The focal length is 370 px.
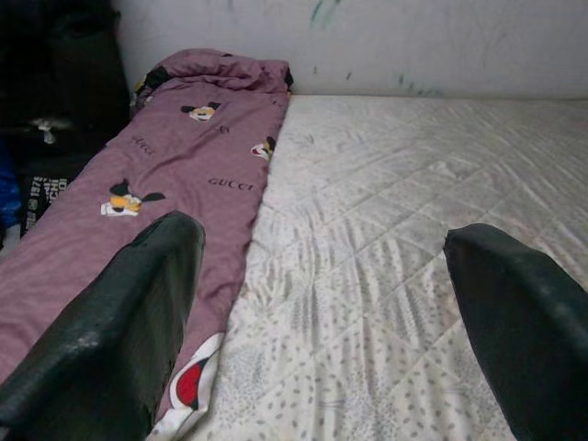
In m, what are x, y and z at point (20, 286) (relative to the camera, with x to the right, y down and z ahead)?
(-0.404, 0.104, 0.550)

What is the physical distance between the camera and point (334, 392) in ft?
1.448

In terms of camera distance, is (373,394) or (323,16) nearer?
(373,394)

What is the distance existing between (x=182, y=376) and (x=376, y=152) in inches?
28.13

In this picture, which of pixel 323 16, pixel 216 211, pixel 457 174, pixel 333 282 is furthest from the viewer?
pixel 323 16

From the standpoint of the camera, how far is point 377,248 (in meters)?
0.654

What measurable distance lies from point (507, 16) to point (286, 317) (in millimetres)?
1247

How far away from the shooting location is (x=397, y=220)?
28.33 inches

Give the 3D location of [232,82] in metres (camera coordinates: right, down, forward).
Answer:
(-0.203, -0.436, 1.224)

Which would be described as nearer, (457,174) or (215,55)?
(457,174)

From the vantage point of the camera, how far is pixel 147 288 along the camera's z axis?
0.065 m

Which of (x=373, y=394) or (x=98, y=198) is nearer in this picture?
(x=373, y=394)

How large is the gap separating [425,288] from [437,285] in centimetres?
2.1

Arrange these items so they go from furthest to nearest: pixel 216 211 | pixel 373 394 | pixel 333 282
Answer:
pixel 216 211
pixel 333 282
pixel 373 394

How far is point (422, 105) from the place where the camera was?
49.77 inches

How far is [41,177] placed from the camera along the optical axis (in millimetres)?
1031

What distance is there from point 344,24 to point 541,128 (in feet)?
2.267

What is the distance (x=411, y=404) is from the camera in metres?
0.429

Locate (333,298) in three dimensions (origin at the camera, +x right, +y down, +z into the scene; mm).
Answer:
(58, 124, 561)

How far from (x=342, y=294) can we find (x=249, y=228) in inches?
8.59

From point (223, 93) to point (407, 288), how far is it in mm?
898

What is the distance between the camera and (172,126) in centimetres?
101.3

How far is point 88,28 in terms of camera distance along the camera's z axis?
38.06 inches
